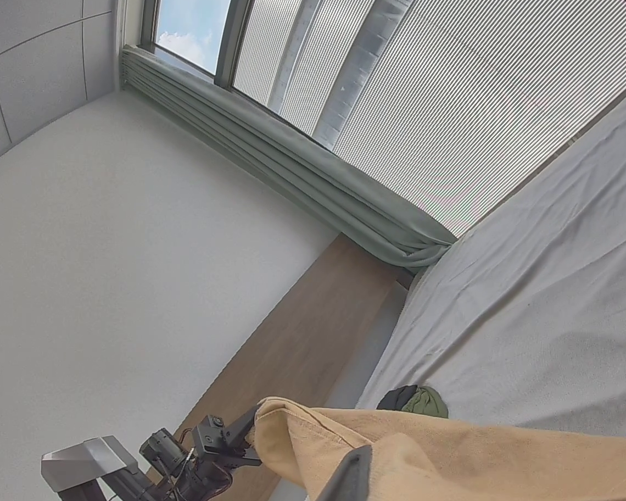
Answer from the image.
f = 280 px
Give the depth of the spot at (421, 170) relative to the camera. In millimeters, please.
1287 millimeters
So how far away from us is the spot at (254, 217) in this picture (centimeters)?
153.3 centimeters
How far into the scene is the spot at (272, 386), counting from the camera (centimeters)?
100.4 centimeters
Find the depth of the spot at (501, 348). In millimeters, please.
453 millimeters
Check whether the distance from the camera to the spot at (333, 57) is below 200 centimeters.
Yes
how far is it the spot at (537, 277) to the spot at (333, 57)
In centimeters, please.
127.3 centimeters
